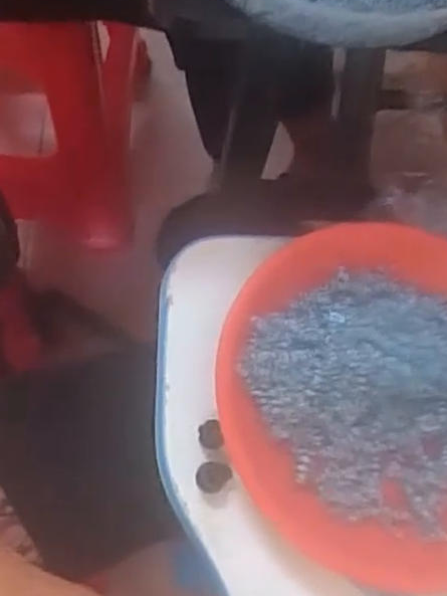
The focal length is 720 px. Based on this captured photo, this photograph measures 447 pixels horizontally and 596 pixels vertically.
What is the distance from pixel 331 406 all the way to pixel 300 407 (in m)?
0.017

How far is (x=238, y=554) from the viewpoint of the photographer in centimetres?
38.9

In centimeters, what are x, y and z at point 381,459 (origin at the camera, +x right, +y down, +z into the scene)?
(8.3, 8.5, 39.8)

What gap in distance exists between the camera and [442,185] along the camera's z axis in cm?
49.3

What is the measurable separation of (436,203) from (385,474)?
0.637ft

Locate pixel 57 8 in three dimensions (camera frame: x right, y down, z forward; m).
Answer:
(-0.165, -0.288, 0.689)

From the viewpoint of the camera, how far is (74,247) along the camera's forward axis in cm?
107.6

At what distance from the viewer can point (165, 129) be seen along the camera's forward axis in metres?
1.177

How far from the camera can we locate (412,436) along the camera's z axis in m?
0.402

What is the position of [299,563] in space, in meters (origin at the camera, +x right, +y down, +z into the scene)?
(0.039, 0.136, 0.388)

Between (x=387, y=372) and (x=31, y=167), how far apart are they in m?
0.683

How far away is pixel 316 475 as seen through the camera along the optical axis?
396mm

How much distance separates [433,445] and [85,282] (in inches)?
30.73

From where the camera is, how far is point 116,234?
1078 mm

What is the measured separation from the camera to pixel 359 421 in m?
0.398

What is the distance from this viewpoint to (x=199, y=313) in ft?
1.406

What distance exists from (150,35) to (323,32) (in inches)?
35.59
